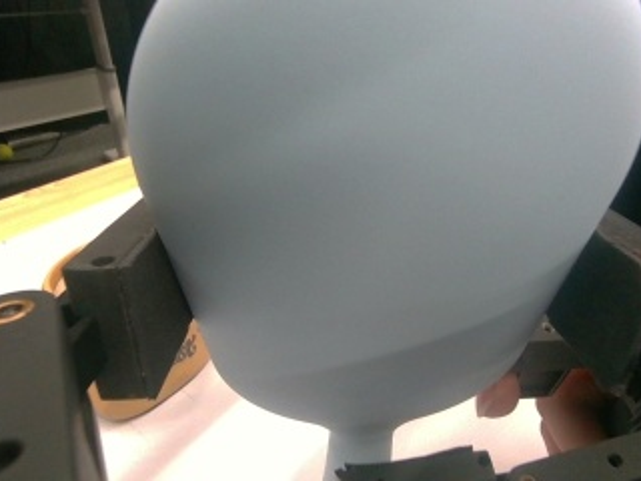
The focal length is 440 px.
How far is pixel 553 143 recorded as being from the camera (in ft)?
0.194

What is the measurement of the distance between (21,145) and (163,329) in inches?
81.55

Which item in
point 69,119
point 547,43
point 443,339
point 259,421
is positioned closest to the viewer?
point 547,43

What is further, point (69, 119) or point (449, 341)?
point (69, 119)

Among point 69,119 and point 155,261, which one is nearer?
point 155,261

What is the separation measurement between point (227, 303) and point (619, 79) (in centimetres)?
7.2

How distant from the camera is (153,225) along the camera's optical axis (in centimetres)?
8.8

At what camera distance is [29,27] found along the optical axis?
141.8 centimetres

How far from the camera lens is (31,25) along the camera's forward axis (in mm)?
1417

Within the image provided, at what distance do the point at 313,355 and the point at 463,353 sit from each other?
0.027m

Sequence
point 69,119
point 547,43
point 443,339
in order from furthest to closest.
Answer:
point 69,119 > point 443,339 > point 547,43

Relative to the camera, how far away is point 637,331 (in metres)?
0.071

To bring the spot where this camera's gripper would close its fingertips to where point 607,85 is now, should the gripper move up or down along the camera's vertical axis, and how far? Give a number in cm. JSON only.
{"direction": "up", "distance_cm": 1.8}

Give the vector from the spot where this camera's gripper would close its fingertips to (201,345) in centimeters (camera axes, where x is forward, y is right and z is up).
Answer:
(15.2, -8.1, -6.6)

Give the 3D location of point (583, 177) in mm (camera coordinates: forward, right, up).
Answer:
(64, 40, 10)

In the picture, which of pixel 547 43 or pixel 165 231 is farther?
pixel 165 231

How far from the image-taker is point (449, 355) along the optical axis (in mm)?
78

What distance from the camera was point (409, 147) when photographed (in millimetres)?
57

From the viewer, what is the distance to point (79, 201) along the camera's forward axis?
433 millimetres

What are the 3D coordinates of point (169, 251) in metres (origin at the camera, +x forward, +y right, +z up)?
(0.083, -0.028, -0.002)

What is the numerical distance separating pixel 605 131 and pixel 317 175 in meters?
0.043

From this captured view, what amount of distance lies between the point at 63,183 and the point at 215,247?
0.466m

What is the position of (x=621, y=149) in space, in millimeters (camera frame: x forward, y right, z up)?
(65, 47, 14)

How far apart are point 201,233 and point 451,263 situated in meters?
0.040

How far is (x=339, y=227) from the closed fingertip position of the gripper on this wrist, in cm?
4.5

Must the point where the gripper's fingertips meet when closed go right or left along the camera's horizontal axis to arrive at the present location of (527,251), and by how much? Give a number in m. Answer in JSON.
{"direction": "right", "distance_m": 0.022}

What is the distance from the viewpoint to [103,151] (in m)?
1.835
